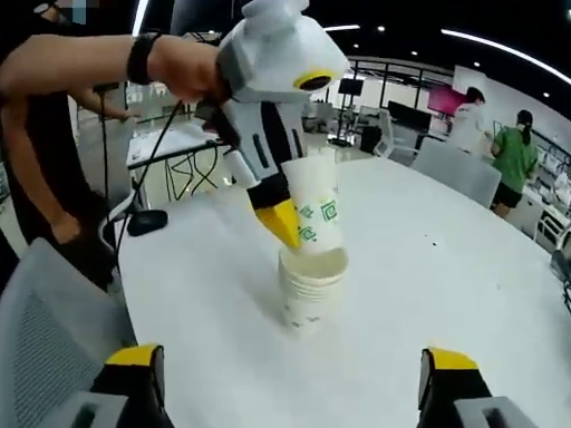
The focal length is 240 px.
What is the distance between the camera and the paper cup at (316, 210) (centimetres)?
About 19 cm

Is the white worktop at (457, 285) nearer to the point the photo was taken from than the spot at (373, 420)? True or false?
False

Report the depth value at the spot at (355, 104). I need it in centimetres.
About 500 cm

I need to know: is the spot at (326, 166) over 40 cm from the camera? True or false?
False

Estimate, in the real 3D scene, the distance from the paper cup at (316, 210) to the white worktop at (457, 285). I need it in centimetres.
About 39 cm

